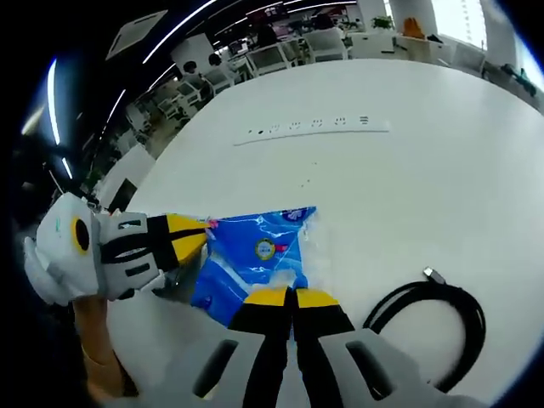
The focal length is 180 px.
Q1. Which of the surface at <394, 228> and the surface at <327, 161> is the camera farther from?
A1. That would be the surface at <327, 161>.

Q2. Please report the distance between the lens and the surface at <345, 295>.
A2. I'd estimate 5.5 inches.

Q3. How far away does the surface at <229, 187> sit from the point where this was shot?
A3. Estimated at 10.8 inches.

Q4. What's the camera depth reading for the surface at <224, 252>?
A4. It's roughly 5.9 inches from the lens.

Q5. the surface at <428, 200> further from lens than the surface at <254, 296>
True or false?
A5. True.

